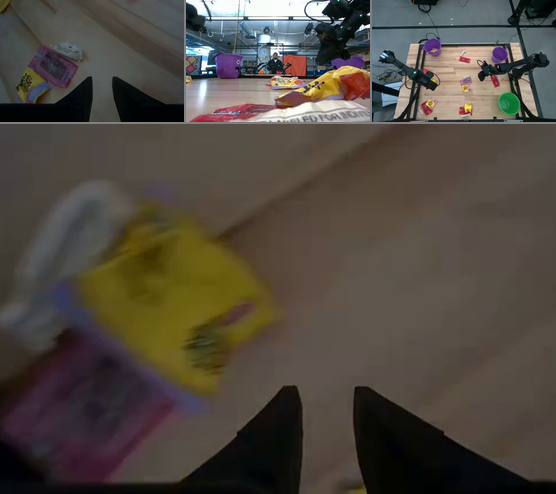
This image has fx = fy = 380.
Query: How far left or right should I steer the arm to line up with the pink wrapper at x=96, y=406? Report lengths in cm. Return JSON. Use signs: + is right.
Result: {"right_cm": -10.2}
Query: In the camera's picture, would you move the gripper up or down to point at the pink wrapper at x=96, y=406? Return JSON.
Result: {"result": "down"}
Query: How far does the camera sit from the pink wrapper at x=96, y=406? Report lengths in cm. Return JSON.
Result: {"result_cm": 17.2}
